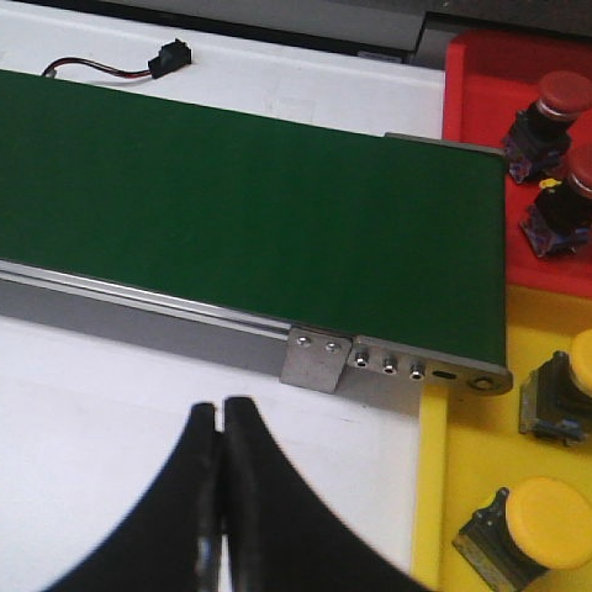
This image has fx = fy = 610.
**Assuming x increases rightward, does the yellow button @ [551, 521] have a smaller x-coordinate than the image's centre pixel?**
no

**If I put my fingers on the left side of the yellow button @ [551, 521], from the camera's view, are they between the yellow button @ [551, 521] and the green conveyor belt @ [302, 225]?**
yes

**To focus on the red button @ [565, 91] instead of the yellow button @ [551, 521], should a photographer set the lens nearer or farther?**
farther

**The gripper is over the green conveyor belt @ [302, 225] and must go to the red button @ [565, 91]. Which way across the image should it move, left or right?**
right

